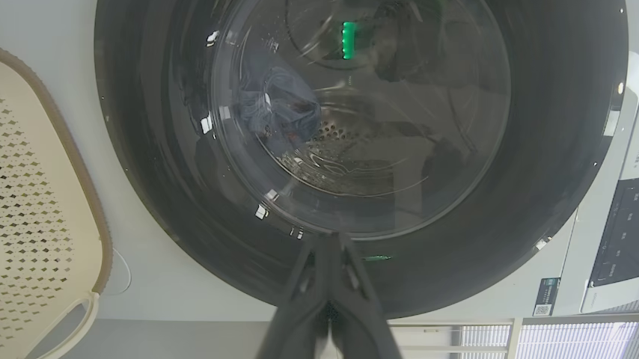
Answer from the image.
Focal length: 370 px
> If I'm looking through this camera, how far away is the point at (390, 296)? In cm, please.
40.7
> What's the extra depth of the basket seen at (77, 163) beyond the washing machine door seen at (362, 5)? In cm, please.
8.0
> the depth at the clothes seen at (278, 108)? In cm, please.
39.9
> Report the depth value at the point at (331, 120). In cm, please.
40.0
> In this image, which is closer: the point at (99, 249) or the point at (147, 155)?
point at (147, 155)
> So is the point at (454, 289) further from the camera than 77 cm, would you say?
Nope
> Estimate the distance from the camera to the point at (470, 191). In cm, please.
37.6
